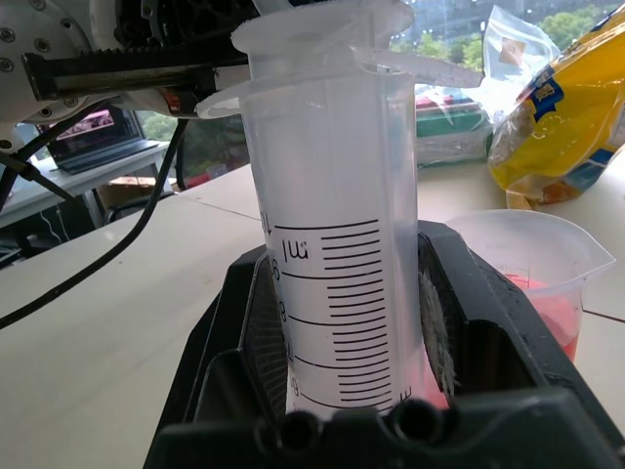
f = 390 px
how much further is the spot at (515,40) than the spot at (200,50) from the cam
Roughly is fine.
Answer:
Approx. 0.29 metres
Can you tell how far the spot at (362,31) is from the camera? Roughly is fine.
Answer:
Approx. 0.07 metres
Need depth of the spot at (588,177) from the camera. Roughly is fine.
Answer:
Approx. 0.36 metres
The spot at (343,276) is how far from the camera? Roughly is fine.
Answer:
Approx. 0.08 metres
